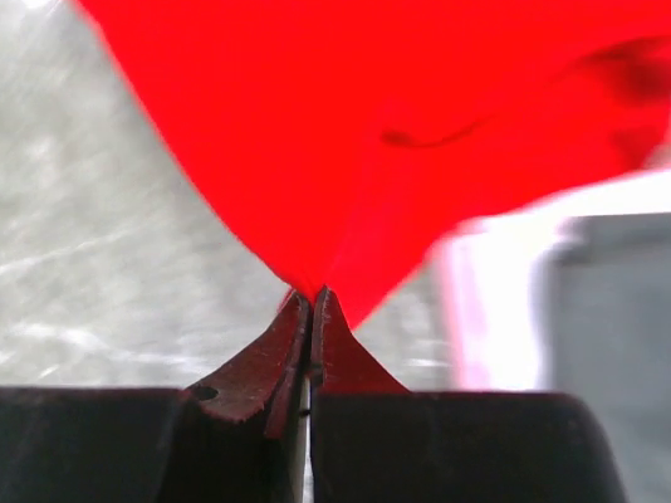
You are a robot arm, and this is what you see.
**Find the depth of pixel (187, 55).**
Approx. 251 mm

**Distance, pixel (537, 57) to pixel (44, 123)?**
Approx. 266 mm

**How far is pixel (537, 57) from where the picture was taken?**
Approx. 269 mm

